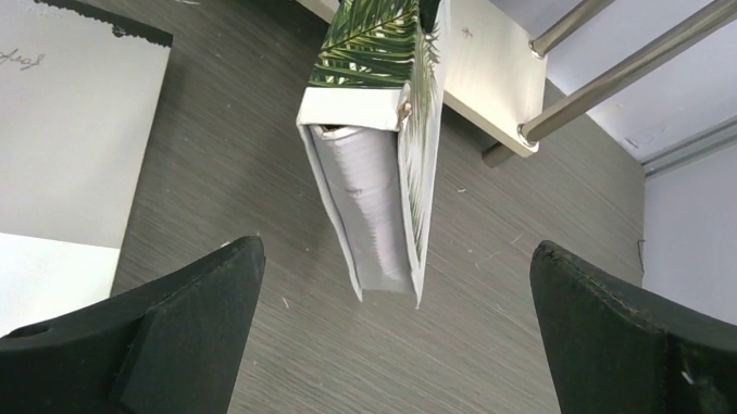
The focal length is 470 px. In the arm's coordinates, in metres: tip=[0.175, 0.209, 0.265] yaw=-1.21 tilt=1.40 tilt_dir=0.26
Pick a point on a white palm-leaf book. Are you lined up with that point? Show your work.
White palm-leaf book: at (369, 120)
Spot straight below the gripper: (217, 359)
Offset right in the picture ≈ -0.010 m (measured in the arm's xy plane; from this camera angle, the point appears right of the landing spot)
Offset up in the picture ≈ 0.048 m
Picture right, in the arm's axes = (cos(yaw), sin(yaw)) = (cos(-1.21), sin(-1.21)) = (0.353, -0.936)
Picture up, in the arm's axes = (-sin(yaw), cos(yaw)) = (0.936, 0.353)
Move = offset right · picture right + offset up · picture up = -0.010 · (0.353, -0.936) + 0.048 · (0.936, 0.353) = (0.041, 0.026) m
Target = tip + move = (0.175, 0.209) + (0.041, 0.026) = (0.216, 0.235) m
Distance to move = √(0.041² + 0.026²) = 0.049 m
Lined up (within 0.02 m)? 0.049 ≥ 0.02, so no
